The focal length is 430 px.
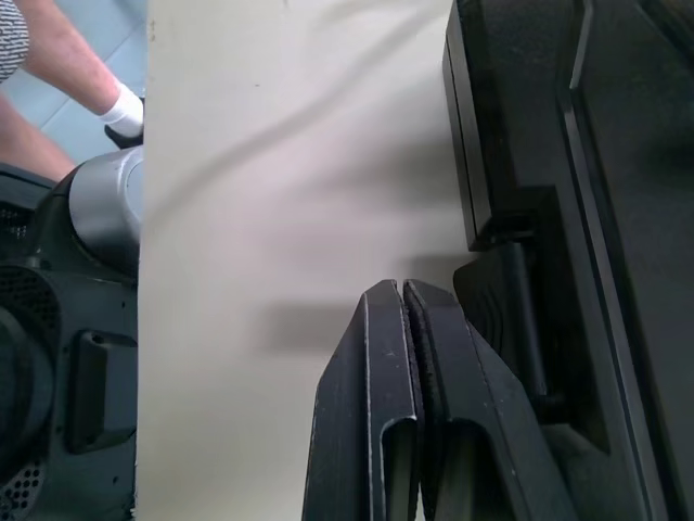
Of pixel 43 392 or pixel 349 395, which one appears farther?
pixel 43 392

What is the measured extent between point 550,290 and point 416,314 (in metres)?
0.03

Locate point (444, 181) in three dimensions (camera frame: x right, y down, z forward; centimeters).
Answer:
(3.0, -2.3, 12.7)

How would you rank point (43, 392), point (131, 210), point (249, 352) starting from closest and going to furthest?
1. point (249, 352)
2. point (43, 392)
3. point (131, 210)

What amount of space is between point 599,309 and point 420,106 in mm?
85

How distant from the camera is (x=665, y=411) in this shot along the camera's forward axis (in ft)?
0.24

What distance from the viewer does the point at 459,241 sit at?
0.12 meters

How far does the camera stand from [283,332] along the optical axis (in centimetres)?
12.1

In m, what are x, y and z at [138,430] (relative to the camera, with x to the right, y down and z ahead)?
(-0.059, 0.049, 0.122)

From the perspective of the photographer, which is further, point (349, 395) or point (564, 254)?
point (564, 254)

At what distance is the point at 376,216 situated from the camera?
0.420 ft

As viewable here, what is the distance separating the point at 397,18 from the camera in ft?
0.51

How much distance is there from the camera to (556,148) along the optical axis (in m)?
0.10

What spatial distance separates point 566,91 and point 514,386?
72 millimetres

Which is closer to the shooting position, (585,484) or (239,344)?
(585,484)

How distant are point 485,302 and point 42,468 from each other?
0.18 meters

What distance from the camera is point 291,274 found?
12.6 centimetres

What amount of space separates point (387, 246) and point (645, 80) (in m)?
0.07

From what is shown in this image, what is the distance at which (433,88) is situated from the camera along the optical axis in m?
0.14

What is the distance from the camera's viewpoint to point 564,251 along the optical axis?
86mm

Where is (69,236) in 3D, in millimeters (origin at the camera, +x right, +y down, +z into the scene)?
(-175, -15, 273)

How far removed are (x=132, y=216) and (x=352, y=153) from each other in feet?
0.65

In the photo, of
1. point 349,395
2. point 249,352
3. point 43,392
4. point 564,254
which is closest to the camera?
point 349,395
